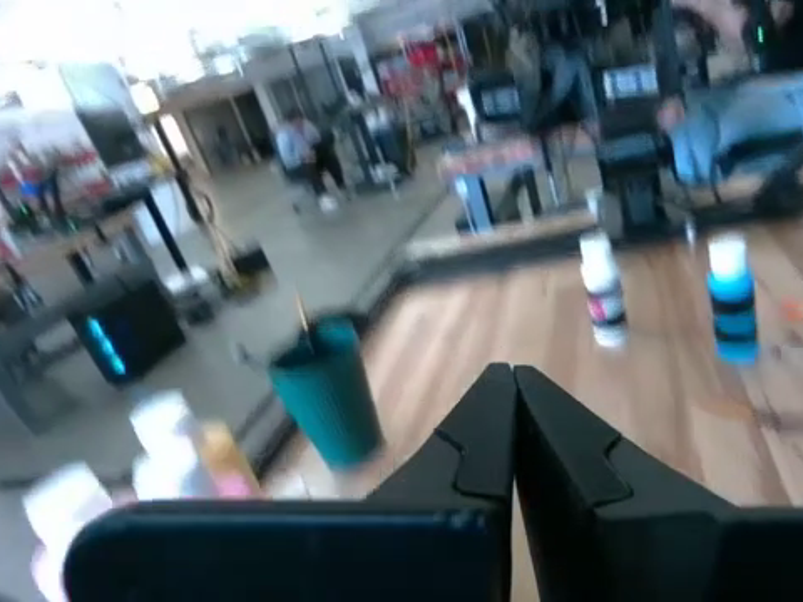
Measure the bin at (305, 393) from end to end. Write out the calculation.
True size ≈ 12.4 cm
Edges: (307, 328), (341, 466)
Apparent size = sqrt((341 - 307)^2 + (466 - 328)^2) = 142 px
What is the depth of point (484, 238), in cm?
90.8
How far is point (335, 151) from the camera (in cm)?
521.2
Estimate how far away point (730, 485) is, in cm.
34.3
